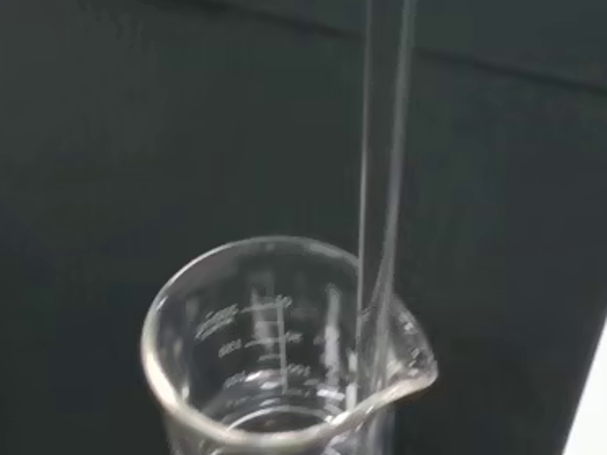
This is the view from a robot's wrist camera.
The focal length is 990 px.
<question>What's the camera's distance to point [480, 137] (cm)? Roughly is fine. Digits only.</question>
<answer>45</answer>
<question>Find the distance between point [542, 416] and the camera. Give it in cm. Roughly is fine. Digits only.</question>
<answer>35</answer>
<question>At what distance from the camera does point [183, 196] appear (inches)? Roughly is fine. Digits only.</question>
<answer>17</answer>
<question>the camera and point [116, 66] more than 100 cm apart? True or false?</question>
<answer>false</answer>
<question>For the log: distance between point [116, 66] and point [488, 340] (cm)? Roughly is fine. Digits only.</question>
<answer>23</answer>
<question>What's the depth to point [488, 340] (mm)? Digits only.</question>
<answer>369</answer>
